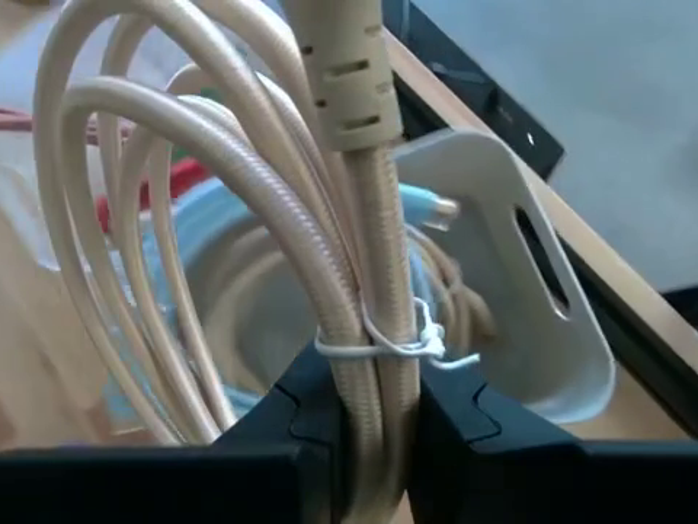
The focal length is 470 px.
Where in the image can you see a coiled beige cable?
[266,195]

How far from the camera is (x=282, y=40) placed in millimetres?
76

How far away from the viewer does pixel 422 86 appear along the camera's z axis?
0.298 metres

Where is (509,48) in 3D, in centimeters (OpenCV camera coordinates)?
(41.4, -55.1, 123.2)

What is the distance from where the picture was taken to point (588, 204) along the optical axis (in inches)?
44.67

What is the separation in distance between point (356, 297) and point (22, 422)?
0.322m

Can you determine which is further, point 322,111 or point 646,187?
point 646,187

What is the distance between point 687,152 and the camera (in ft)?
3.732

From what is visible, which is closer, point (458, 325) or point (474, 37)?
point (458, 325)

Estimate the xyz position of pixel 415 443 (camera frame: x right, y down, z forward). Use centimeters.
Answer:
(1.1, 3.0, 7.9)

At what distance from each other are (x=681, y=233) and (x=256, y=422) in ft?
4.257

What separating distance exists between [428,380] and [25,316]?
0.332 m

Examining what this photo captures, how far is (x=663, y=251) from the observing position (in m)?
1.099

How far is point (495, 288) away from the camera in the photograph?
0.273m

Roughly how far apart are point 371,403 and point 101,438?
0.921ft

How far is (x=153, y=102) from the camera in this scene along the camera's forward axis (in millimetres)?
80

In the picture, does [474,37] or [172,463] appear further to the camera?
[474,37]

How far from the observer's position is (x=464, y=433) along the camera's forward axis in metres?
0.061
